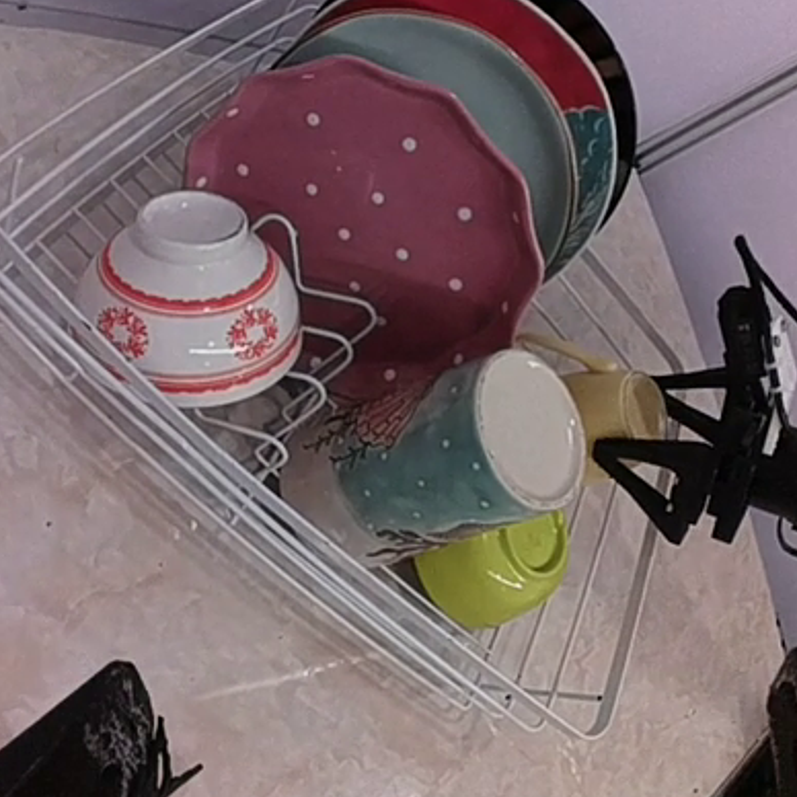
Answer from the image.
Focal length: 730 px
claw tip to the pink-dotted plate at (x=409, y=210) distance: 29 cm
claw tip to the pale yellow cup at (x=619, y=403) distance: 36 cm
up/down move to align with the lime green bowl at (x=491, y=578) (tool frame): down by 20 cm
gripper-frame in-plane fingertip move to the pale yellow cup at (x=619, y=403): right by 10 cm, then down by 14 cm
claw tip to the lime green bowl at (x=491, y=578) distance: 31 cm
